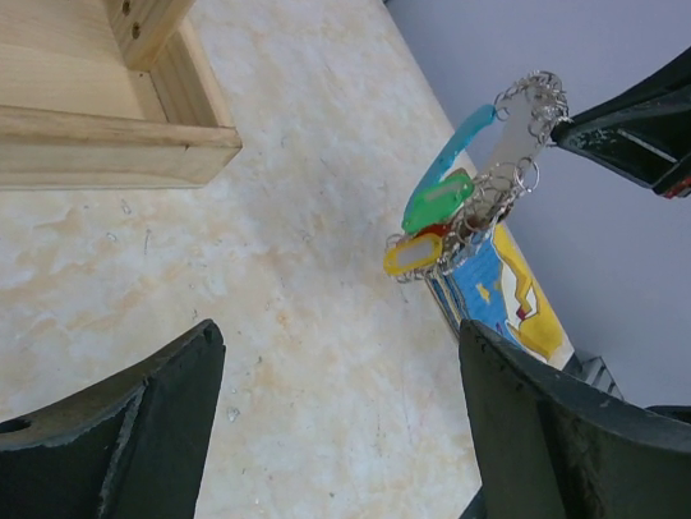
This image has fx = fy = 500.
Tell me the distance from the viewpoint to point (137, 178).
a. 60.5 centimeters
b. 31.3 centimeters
b
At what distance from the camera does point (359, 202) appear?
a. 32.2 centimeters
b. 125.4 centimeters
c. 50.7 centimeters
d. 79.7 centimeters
c
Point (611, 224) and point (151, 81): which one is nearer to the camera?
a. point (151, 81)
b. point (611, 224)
a
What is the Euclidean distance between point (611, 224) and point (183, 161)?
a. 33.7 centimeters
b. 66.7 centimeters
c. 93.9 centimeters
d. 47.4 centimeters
b
